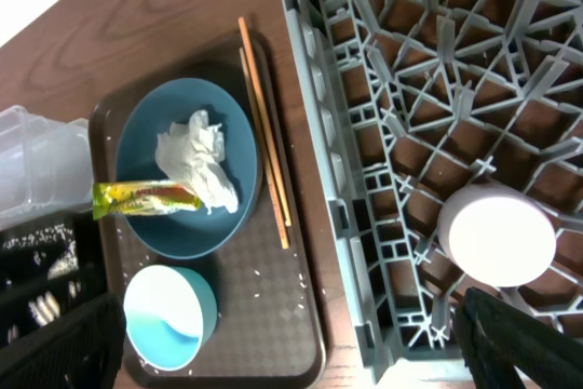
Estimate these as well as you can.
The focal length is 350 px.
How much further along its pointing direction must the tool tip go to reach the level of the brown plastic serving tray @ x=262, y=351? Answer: Approx. 215 millimeters
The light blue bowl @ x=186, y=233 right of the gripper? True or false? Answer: False
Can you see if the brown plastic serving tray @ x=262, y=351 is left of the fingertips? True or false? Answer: True
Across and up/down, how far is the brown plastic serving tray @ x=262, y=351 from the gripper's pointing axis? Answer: Left 27 millimeters; down 259 millimeters
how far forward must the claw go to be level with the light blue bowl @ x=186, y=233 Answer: Approx. 299 millimeters
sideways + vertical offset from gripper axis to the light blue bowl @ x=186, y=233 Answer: Left 124 millimeters; down 154 millimeters
